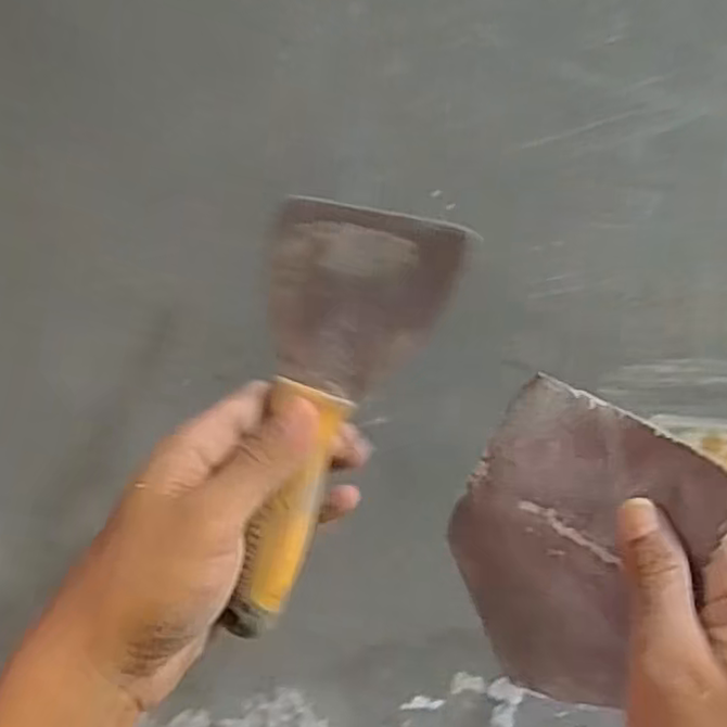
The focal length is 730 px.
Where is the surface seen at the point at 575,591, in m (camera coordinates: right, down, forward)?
(0.088, 0.094, 0.301)

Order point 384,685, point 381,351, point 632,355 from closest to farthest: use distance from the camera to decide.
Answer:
point 381,351
point 632,355
point 384,685

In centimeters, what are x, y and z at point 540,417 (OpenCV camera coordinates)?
(7.4, 2.2, 30.4)

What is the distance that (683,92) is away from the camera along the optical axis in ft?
1.053

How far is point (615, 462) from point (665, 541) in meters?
0.036

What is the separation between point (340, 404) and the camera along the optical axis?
289 mm

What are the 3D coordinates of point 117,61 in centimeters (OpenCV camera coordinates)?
(-11.3, -13.8, 33.4)

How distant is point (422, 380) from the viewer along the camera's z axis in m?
0.370

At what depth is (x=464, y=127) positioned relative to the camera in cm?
33.1

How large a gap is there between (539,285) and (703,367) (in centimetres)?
9.4

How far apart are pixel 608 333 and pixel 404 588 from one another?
0.580 ft

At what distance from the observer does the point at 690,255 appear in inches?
13.64

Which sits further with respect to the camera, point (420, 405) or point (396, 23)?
point (420, 405)

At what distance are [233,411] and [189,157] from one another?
12.8 cm

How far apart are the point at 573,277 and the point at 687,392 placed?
0.085 metres

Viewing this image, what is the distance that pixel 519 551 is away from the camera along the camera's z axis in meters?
0.311

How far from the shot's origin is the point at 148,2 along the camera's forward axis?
1.069ft

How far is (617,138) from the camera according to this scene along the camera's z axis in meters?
0.330

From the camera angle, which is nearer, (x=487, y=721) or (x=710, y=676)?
(x=710, y=676)

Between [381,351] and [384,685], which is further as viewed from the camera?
[384,685]

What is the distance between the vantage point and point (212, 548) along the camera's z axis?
254 mm

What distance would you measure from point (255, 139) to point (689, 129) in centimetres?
19.6

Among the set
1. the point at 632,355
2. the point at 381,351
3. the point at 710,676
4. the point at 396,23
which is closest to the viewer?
the point at 710,676
